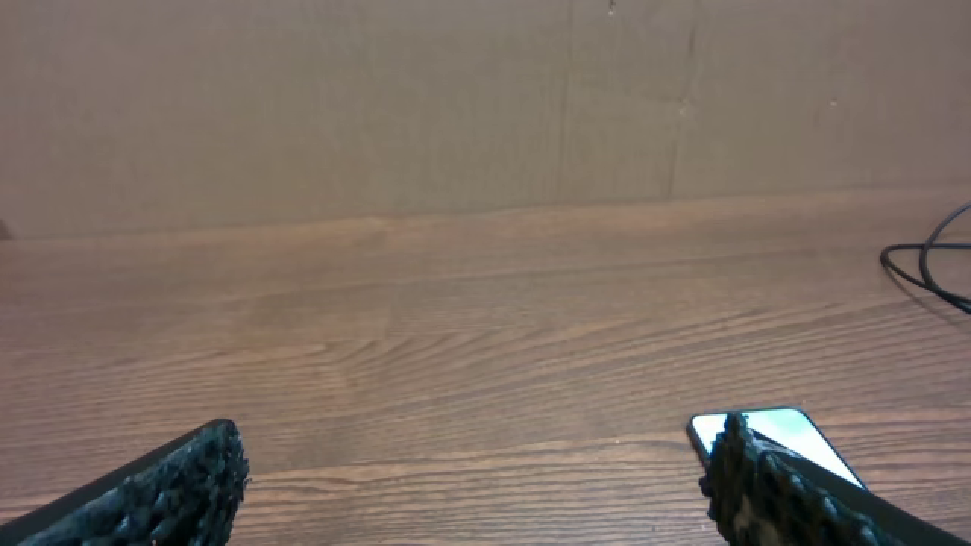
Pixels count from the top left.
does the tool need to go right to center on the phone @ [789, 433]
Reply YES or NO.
YES
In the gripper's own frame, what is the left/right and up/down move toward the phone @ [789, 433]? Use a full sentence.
To line the gripper up with the phone @ [789, 433] in its own frame, it should move 18.2 cm right and 14.2 cm down.
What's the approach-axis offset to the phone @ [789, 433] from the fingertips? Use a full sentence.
The approach-axis offset between the TCP and the phone @ [789, 433] is 15.1 cm.
